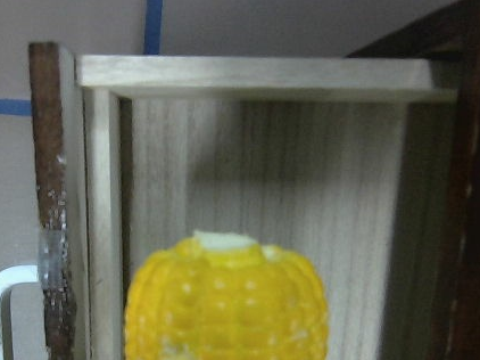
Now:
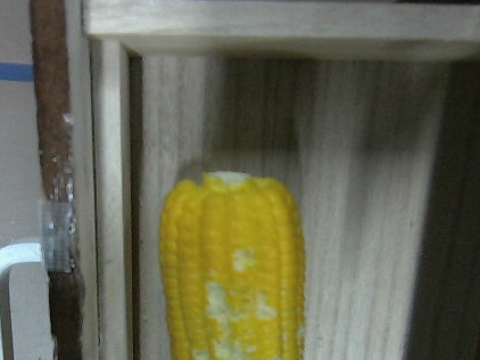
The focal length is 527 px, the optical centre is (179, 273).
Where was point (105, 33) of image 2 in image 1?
[95, 85]
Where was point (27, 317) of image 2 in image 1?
[29, 334]
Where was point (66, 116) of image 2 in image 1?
[60, 157]
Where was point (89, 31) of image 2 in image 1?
[81, 83]
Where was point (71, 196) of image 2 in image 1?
[64, 225]
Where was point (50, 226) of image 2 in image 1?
[45, 250]
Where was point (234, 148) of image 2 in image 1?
[215, 180]
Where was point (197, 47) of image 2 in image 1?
[179, 93]
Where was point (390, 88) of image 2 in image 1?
[356, 125]
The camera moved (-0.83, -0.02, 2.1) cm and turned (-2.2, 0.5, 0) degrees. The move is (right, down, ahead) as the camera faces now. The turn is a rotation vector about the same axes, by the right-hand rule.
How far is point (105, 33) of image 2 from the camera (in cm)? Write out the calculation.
In image 1: (95, 85)
Lens distortion: small
With the camera's turn undone = (95, 85) rotated by (2.2, -0.5, 0) degrees = (89, 62)
Parallax in y = 62 - 33 = 29 px
Pixels from centre = 62 - 273 = -211 px
Depth = (focal length * move down - pixels from centre * move ahead) / parallax = (527 * (-0.02) - (-211) * 2.1) / 29 = (-10.54 - (-443.1)) / 29 = 432.56 / 29 = 14.9 cm
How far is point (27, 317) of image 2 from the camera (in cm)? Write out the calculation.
In image 1: (29, 334)
Lens distortion: small
With the camera's turn undone = (29, 334) rotated by (2.2, -0.5, 0) degrees = (25, 314)
Parallax in y = 314 - 317 = -3 px, too small to triangulate
Estimated depth ~ 35.4 cm
